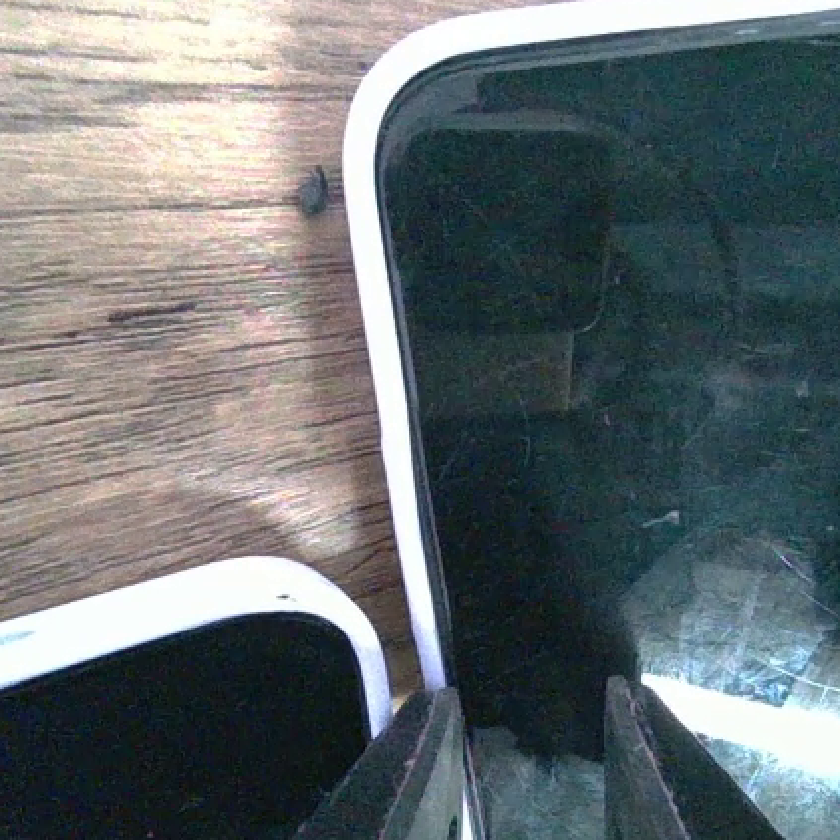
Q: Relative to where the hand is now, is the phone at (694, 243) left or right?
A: Right.
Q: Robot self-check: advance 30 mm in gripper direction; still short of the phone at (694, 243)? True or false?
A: False.
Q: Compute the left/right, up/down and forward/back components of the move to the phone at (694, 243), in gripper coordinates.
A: Right 18 mm, up 56 mm, forward 16 mm.
